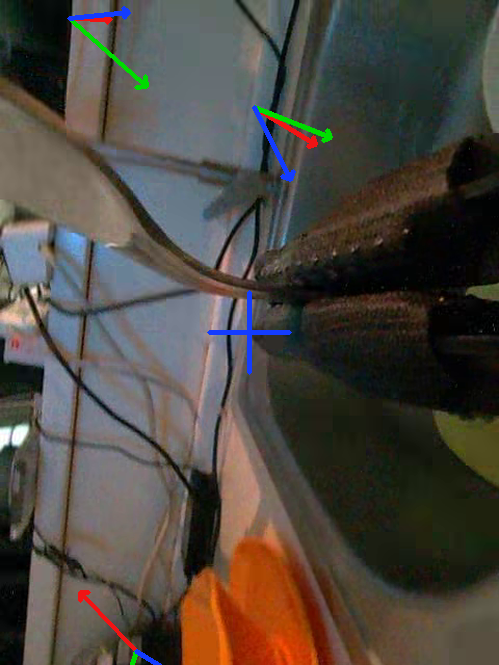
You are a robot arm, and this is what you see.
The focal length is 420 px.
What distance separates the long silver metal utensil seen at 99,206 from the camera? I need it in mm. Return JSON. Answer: {"value_mm": 76}
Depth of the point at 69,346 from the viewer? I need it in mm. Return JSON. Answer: {"value_mm": 490}
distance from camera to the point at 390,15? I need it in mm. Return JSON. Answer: {"value_mm": 374}
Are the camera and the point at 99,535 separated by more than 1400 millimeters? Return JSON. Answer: {"value": false}
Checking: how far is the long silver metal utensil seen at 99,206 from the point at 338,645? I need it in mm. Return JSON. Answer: {"value_mm": 275}
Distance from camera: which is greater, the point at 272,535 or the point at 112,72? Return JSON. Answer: {"value": "point at 112,72"}
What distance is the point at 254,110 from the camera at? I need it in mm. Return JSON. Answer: {"value_mm": 489}
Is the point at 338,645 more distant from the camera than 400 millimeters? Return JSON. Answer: {"value": false}
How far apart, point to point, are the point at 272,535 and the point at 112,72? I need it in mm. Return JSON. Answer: {"value_mm": 492}
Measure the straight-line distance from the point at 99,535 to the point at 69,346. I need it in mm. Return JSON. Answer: {"value_mm": 289}
